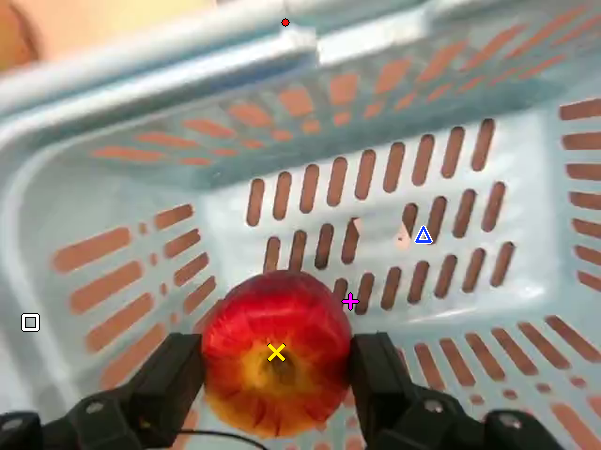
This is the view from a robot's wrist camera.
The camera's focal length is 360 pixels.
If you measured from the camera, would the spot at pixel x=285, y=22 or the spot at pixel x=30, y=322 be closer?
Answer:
spot at pixel x=285, y=22
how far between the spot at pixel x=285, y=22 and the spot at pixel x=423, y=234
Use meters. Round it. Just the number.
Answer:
0.22
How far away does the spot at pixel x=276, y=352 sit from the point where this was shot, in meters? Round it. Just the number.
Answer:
0.13
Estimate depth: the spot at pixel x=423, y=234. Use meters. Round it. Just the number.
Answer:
0.28
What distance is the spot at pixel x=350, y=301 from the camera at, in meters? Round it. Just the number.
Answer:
0.29
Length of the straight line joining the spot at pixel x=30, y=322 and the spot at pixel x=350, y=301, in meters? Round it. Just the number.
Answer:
0.21
